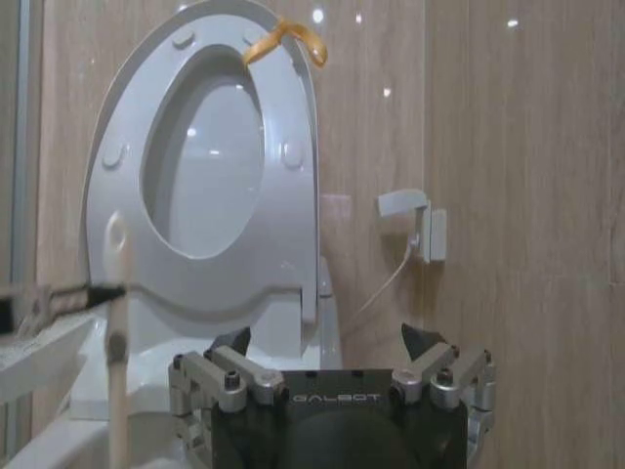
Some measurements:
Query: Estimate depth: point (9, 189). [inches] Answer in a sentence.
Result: The range from the camera to point (9, 189) is 30.8 in.
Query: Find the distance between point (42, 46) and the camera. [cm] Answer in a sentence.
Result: In camera coordinates, point (42, 46) has a depth of 85.4 cm.
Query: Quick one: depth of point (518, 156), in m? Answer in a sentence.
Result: Looking through the camera, point (518, 156) is about 0.443 m away.
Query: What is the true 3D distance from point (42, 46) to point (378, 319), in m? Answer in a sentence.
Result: Point (378, 319) lies at a distance from point (42, 46) of about 1.052 m.
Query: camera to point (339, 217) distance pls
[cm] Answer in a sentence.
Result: Along the camera's viewing axis, point (339, 217) is 79.5 cm out.
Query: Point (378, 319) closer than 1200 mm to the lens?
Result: Yes.
